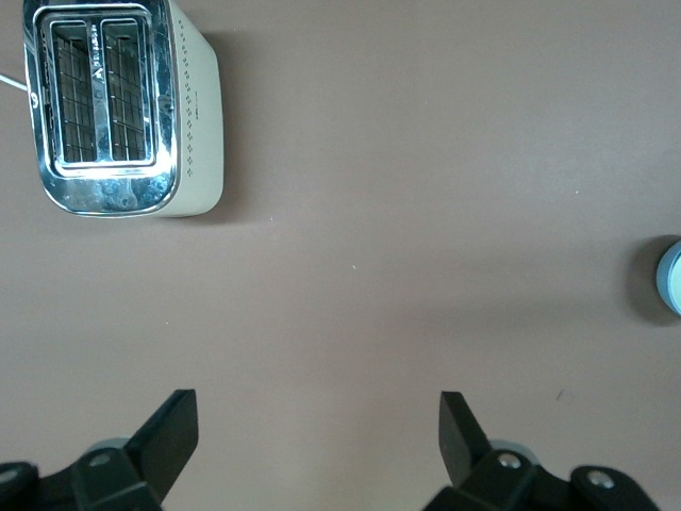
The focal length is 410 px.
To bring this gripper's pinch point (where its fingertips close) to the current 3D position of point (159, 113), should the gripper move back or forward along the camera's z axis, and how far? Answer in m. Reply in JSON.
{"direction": "forward", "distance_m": 0.272}

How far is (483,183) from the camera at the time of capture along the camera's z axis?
0.597 m

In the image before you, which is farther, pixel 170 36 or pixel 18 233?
pixel 18 233

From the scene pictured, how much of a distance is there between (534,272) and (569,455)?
0.967 feet

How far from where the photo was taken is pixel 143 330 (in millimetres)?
628

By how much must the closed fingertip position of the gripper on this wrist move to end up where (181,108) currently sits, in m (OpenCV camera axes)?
(-0.165, -0.227, 0.279)

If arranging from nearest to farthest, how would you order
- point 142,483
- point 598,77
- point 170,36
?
point 142,483 → point 170,36 → point 598,77

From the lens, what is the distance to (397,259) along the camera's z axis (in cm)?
61.0

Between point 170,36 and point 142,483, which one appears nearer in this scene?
point 142,483

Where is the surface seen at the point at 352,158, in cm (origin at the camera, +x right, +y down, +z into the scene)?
(1.3, -14.7, 59.6)

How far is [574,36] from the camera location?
1.885 ft

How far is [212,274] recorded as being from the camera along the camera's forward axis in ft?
2.024

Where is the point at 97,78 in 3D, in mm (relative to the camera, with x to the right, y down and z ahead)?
(-264, -195, 438)

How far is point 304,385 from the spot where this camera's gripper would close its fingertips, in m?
0.487

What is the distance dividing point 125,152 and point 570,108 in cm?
59.1

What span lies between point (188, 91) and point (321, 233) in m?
0.254

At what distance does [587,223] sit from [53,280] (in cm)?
80.4

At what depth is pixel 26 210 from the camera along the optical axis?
61.2cm

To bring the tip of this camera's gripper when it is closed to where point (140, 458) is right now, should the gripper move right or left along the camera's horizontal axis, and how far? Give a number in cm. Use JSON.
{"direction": "left", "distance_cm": 4.7}

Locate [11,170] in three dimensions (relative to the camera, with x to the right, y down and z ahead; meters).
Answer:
(-0.493, -0.132, 0.606)

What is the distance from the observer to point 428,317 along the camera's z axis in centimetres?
61.8

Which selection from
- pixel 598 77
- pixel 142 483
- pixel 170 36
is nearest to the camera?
pixel 142 483

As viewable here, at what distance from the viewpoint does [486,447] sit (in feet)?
0.380

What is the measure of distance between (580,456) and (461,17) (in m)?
0.679

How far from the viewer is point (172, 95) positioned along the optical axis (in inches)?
17.06

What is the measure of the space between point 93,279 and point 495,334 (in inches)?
24.16

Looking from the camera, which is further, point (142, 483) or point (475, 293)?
point (475, 293)
